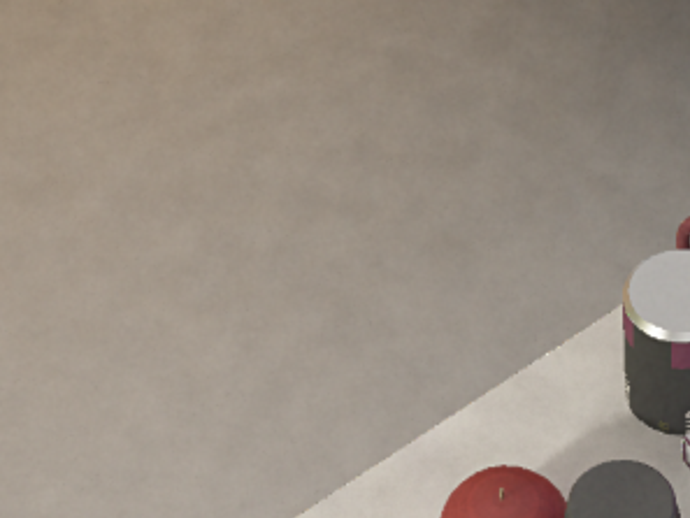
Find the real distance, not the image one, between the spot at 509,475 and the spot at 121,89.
As the crow flies, the spot at 509,475 to the spot at 121,89 is 1.52 metres.
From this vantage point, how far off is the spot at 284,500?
The spot at 284,500 appears at a camera distance of 2.23 metres.
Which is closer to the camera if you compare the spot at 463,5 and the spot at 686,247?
When the spot at 463,5 and the spot at 686,247 are compared by distance to the camera, the closer is the spot at 686,247.
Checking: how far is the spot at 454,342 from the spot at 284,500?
The distance separating the spot at 454,342 and the spot at 284,500 is roughly 0.28 metres.
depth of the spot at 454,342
The spot at 454,342 is at a depth of 2.34 metres.
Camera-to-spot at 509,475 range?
The z-distance from the camera to the spot at 509,475 is 1.24 metres.
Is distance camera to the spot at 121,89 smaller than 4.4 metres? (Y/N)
Y
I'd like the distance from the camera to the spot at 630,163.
From where the picture was taken, the spot at 630,163 is about 2.48 metres away.
